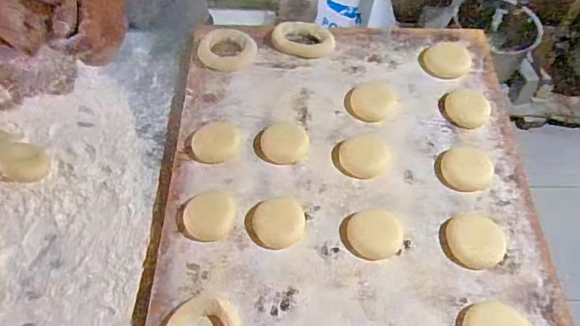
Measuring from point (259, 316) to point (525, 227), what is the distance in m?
0.313

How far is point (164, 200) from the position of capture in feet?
1.836

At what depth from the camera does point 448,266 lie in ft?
1.684

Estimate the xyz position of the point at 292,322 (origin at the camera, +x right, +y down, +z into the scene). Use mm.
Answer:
(2, 159, 474)

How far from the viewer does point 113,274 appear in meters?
0.521

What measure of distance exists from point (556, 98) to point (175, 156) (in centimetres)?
160.7

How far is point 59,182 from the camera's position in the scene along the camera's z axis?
0.574m

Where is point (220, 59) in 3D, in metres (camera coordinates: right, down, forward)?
(-0.098, -0.146, 0.669)

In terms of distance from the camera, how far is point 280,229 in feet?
1.719

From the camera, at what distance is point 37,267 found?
52.3 cm

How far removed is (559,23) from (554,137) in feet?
1.334

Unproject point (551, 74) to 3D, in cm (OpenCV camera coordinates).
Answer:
(94.5, -31.9, 171.8)

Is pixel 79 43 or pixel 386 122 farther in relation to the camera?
pixel 386 122

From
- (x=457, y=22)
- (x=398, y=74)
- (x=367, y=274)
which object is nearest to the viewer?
(x=367, y=274)

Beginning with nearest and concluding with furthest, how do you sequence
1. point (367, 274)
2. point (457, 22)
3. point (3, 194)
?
point (367, 274), point (3, 194), point (457, 22)

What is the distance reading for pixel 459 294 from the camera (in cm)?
49.6

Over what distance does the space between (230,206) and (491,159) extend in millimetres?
322

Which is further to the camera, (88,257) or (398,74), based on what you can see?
(398,74)

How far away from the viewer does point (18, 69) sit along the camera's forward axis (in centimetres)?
68.7

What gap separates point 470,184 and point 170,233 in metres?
0.352

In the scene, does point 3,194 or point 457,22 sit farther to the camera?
point 457,22

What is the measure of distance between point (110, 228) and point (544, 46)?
1.705 metres

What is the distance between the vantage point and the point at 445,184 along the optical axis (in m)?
0.565
